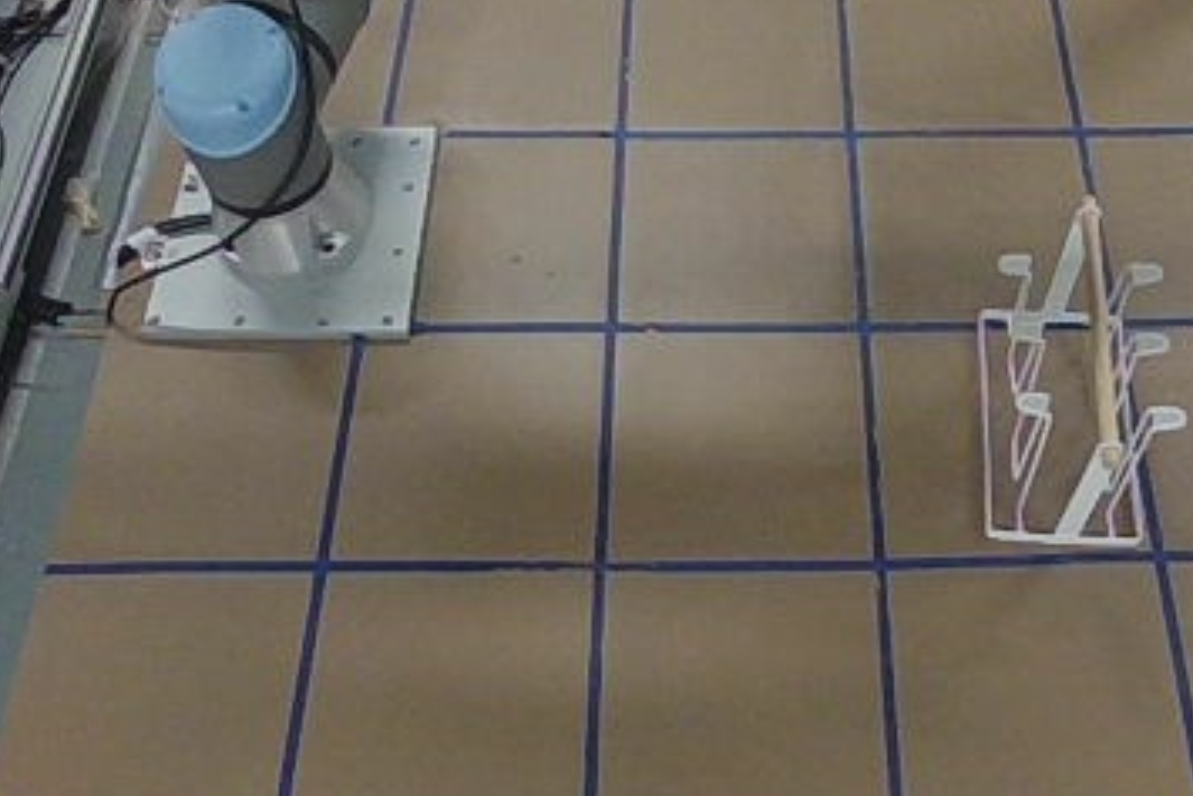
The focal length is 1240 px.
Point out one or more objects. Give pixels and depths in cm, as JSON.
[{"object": "white wire cup rack", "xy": [1063, 434], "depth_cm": 111.7}]
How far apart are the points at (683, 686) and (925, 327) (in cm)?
41.0
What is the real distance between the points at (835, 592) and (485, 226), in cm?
51.0
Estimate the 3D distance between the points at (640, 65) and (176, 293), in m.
0.53
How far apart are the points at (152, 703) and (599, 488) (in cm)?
40.1
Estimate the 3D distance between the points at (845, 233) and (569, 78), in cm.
35.8
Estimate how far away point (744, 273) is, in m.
1.21
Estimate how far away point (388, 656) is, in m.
1.03
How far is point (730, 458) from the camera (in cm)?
111.3
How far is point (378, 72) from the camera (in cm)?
134.1
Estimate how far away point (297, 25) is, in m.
1.07
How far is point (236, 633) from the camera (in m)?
1.03
